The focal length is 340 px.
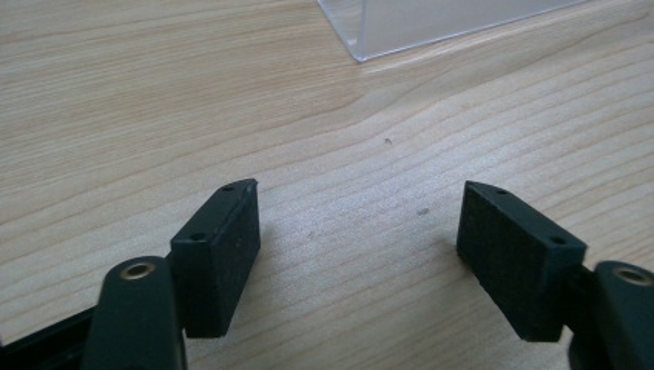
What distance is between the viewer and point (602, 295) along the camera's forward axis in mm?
69

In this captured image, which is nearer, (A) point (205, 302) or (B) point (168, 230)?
(A) point (205, 302)

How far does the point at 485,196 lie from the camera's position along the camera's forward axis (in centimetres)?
10.9

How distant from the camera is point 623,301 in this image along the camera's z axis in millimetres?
65

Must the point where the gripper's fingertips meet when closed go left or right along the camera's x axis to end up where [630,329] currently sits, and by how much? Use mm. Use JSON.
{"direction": "right", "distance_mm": 43}

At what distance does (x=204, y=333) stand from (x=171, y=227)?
7.3 centimetres

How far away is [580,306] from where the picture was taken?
0.08 metres

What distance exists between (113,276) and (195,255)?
16mm

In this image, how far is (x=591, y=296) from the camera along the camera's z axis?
7.3 cm

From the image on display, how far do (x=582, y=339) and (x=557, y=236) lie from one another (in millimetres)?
23

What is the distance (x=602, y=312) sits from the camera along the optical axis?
0.07 metres

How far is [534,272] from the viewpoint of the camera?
83 millimetres

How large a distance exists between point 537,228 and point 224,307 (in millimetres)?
81

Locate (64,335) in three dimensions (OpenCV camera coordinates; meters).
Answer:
(-0.054, 0.031, 0.068)

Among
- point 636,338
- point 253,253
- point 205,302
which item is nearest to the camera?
point 636,338

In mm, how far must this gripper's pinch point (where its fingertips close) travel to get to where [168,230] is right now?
81

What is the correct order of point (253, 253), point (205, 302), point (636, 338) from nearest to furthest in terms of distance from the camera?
point (636, 338)
point (205, 302)
point (253, 253)

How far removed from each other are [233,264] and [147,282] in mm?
23

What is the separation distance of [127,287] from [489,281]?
0.332ft

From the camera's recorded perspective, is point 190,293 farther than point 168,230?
No

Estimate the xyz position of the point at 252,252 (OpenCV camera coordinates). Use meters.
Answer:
(-0.024, 0.021, 0.106)

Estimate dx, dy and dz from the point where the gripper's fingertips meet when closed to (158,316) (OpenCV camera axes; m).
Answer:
(-0.038, 0.015, -0.058)

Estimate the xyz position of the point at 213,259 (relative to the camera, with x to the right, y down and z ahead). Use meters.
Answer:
(-0.025, 0.016, 0.072)

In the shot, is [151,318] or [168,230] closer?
[151,318]

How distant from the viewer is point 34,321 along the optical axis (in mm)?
117

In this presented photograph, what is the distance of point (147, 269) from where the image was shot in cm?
7.1
